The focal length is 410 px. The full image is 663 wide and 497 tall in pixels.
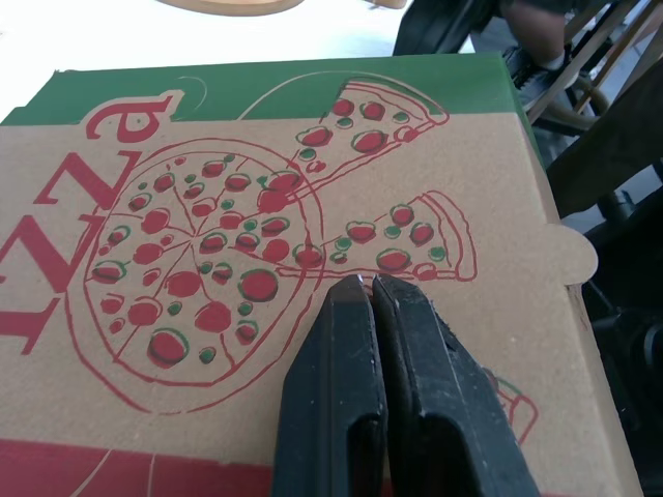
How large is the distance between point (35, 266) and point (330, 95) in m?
0.111

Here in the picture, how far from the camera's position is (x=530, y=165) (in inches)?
4.97

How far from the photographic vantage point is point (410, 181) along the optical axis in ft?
0.416

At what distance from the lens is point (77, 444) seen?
0.089 m

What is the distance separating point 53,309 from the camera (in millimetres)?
115

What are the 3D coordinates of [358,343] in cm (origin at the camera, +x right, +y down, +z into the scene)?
(0.4, 1.6, 6.7)

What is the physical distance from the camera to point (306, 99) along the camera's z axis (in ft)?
0.491

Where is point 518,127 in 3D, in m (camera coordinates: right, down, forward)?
(0.057, -0.037, 0.129)

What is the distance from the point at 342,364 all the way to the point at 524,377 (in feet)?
0.152

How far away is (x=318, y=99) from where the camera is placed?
14.8 cm

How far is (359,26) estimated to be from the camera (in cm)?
38.1

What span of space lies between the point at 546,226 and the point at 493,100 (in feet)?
0.152

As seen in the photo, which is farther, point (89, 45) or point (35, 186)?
point (89, 45)

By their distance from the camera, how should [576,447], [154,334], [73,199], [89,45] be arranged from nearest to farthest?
1. [576,447]
2. [154,334]
3. [73,199]
4. [89,45]

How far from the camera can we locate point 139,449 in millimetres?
88

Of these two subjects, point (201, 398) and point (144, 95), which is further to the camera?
point (144, 95)

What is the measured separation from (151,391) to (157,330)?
17 mm

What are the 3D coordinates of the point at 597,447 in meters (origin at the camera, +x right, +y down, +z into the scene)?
(0.050, 0.038, 0.078)

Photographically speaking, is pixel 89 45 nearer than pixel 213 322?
No

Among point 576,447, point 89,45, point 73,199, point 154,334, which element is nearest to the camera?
point 576,447

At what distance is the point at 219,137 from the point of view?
5.77 inches

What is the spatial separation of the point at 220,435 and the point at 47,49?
0.303 metres

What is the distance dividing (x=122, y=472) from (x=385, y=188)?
0.098 meters
